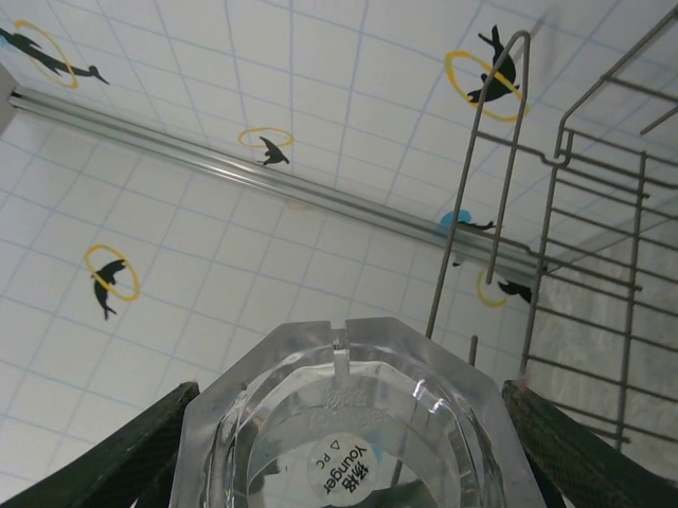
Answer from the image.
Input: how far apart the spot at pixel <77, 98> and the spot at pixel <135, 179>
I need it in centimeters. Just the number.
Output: 15.5
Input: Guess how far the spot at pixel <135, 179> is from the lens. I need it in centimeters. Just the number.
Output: 70.5
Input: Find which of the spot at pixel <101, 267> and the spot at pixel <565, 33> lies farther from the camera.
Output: spot at pixel <101, 267>
